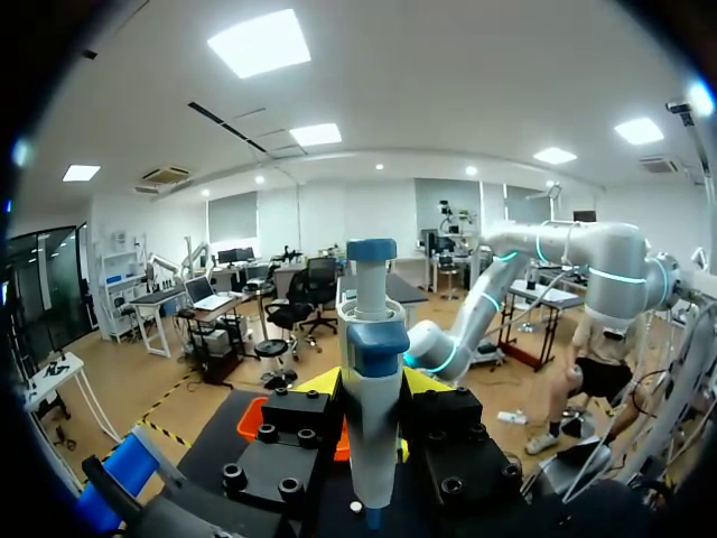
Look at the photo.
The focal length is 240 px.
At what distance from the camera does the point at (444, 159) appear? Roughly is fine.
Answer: around 3.5 m
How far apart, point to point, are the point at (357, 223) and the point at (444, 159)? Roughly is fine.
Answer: around 2.3 m
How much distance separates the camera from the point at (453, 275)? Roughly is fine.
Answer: around 5.0 m
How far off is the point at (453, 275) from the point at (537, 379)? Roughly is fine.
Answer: around 3.5 m
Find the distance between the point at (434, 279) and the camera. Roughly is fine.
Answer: around 4.8 m
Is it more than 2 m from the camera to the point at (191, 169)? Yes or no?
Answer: yes
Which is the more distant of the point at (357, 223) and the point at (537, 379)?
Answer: the point at (357, 223)
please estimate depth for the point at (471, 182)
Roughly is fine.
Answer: around 5.0 m
